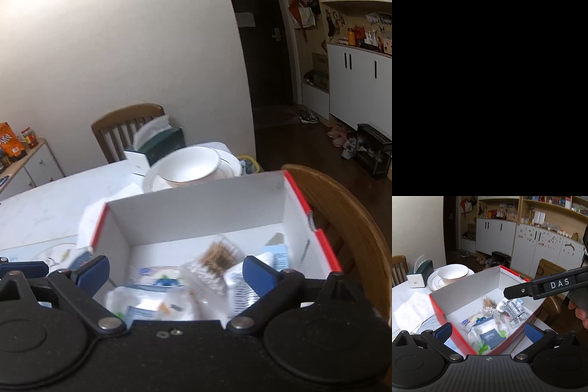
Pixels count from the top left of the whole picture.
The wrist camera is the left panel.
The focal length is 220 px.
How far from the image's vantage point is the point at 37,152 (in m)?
1.085

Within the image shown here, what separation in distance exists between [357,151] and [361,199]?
1.974ft

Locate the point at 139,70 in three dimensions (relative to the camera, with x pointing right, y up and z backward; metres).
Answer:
(-0.288, 0.684, -1.047)

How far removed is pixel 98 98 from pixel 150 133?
31.70 inches

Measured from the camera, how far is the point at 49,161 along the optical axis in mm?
1209

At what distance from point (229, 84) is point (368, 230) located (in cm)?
111.2

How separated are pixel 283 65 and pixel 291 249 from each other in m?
2.954

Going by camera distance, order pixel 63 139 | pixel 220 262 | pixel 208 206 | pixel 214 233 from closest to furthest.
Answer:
1. pixel 220 262
2. pixel 208 206
3. pixel 214 233
4. pixel 63 139

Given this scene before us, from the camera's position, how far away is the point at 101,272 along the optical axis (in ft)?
0.348

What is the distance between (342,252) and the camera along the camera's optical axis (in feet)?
1.207

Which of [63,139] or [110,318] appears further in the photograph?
[63,139]

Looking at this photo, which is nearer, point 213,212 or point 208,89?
point 213,212

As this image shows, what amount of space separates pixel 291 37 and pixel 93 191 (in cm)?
291.5

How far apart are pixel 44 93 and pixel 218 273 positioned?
137.2 cm

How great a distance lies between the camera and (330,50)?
1.589 meters

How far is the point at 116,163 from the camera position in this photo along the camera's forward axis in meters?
0.673

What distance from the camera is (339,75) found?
163.2 centimetres

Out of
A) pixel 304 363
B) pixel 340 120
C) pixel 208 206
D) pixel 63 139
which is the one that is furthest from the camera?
pixel 340 120

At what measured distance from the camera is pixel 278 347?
0.044 m

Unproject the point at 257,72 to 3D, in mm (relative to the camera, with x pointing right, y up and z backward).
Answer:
(802, 1567, -2469)

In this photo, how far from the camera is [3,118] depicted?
1.015 meters

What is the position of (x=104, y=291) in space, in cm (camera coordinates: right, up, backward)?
(-12.0, -12.6, -26.0)

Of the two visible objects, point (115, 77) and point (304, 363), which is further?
point (115, 77)
